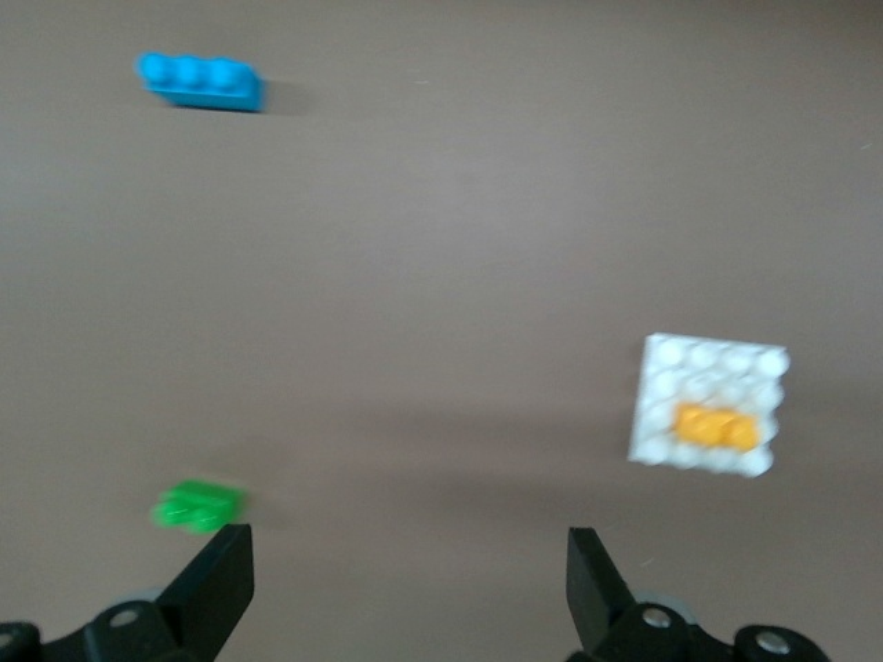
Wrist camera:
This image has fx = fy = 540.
how far is the yellow block at (719, 426) from the green brick at (197, 504) in real life
Answer in inches. Use a full sentence. The green brick and the yellow block are 19.8 in apart.
Give an estimate of the overall length of the green brick. Answer in inches. Tell me briefly. End to end, the green brick spans about 3.3 in.
Check whether the yellow block measures more than 0.72 in from side to side. yes
